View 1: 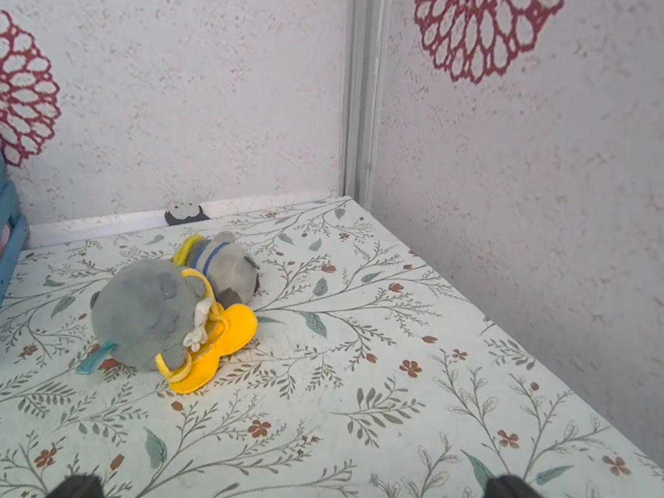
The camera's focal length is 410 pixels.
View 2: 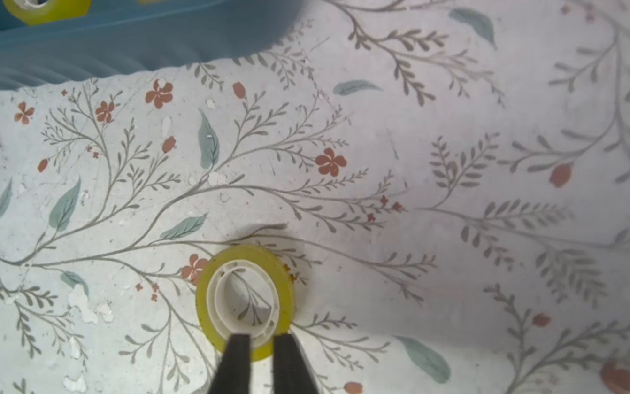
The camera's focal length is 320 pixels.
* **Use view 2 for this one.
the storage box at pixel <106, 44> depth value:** 119 mm
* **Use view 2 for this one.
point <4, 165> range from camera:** 167 mm
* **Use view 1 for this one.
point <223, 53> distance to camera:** 520 mm
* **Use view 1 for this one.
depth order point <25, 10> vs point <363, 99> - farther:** point <363, 99>
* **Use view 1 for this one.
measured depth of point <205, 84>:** 525 mm
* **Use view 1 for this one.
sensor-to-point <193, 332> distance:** 292 mm
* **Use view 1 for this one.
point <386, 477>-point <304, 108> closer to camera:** point <386, 477>
